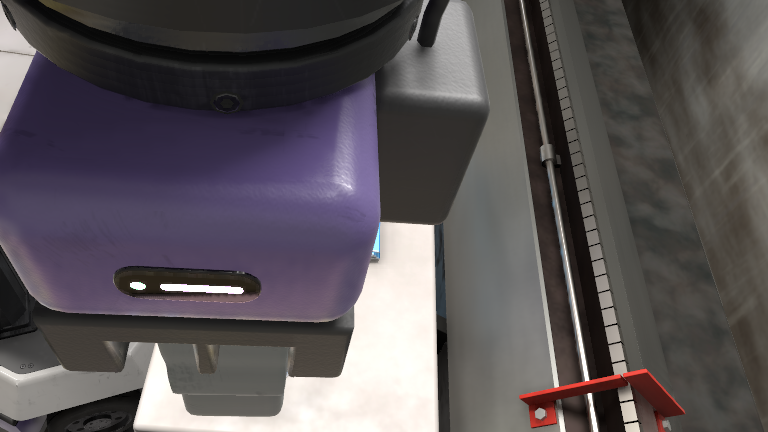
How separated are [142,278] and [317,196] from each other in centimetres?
2.6

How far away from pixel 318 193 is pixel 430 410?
588 millimetres

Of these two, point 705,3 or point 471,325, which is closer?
point 471,325

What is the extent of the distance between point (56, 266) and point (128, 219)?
0.046 ft

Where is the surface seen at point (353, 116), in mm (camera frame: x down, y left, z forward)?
(-14, 4, 87)

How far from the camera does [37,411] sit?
3.420 ft

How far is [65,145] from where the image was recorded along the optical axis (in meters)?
0.076

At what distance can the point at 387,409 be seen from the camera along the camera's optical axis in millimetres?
623

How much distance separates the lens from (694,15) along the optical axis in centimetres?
178.0

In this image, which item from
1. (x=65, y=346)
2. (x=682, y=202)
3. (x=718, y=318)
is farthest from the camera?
(x=682, y=202)

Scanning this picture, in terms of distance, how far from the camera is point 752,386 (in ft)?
4.529

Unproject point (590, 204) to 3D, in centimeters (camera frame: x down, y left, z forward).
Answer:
(-1.3, -23.0, 70.0)

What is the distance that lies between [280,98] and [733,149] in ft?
5.597

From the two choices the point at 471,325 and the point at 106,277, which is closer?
the point at 106,277

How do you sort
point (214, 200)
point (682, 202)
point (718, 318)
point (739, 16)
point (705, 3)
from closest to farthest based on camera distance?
point (214, 200) < point (718, 318) < point (682, 202) < point (739, 16) < point (705, 3)

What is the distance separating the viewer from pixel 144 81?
7.7 centimetres

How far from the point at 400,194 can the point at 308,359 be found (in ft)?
0.119

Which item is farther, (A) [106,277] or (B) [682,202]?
(B) [682,202]

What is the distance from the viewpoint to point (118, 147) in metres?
0.077

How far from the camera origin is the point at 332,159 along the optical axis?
0.081 m

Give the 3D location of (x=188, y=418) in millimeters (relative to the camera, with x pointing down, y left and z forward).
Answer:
(189, 183, 586)

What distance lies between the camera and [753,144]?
147.2cm

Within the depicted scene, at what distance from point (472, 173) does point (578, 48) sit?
357mm
